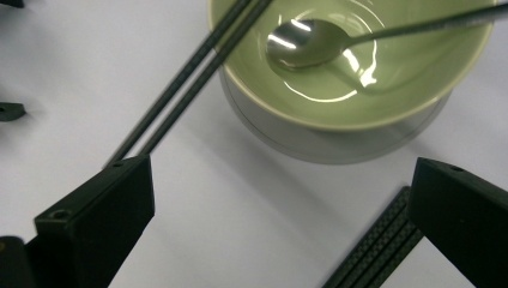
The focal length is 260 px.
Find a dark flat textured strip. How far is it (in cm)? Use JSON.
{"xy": [375, 249], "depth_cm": 15.8}
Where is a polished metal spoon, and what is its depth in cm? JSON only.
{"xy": [306, 42], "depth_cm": 15.5}
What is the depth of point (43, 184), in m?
0.196
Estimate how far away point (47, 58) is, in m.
0.210
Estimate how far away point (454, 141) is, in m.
0.163
